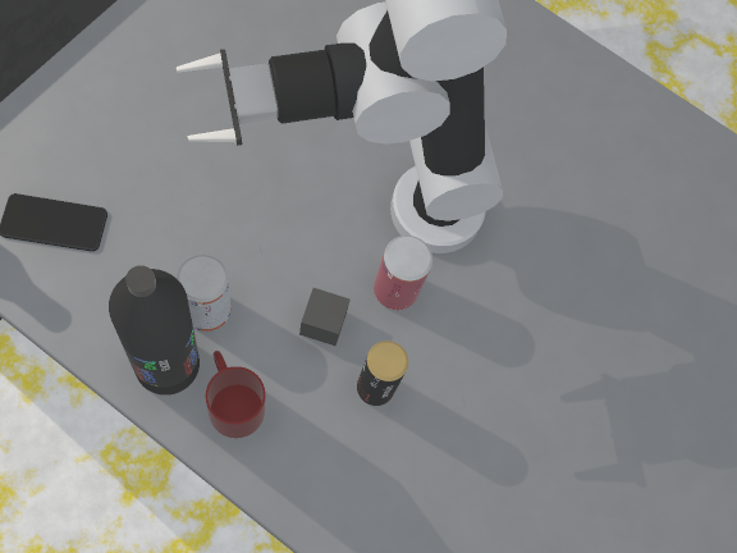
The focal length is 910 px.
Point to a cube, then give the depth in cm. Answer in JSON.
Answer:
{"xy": [324, 316], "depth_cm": 123.3}

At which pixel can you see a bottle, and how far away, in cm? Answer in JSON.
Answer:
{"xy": [155, 329], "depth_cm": 100.0}

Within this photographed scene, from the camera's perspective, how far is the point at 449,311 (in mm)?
1315

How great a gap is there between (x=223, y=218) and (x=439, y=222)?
316mm

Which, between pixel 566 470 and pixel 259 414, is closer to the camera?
pixel 259 414

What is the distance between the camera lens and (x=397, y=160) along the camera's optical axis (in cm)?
140.0

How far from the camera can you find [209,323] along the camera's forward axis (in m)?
1.23

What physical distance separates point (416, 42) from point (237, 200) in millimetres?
552

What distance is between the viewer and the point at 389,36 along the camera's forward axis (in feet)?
3.03

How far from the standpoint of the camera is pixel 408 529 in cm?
119.2

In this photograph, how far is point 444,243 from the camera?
4.326 ft

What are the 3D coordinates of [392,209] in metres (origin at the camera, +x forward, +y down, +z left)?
(1.348, -0.100, -0.035)

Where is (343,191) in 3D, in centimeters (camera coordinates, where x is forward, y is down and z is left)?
(137.0, -12.9, 3.8)

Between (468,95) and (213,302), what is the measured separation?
42.0 centimetres

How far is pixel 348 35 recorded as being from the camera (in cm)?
99.4

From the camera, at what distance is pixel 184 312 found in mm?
1023

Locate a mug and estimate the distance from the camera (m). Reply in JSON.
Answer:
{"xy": [234, 400], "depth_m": 1.226}

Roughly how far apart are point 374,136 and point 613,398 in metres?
0.55

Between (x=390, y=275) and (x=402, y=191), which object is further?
(x=402, y=191)

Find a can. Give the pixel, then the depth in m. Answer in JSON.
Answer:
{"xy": [402, 272], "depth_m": 1.197}

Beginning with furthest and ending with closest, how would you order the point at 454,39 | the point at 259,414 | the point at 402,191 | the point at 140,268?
the point at 402,191 > the point at 259,414 > the point at 140,268 > the point at 454,39
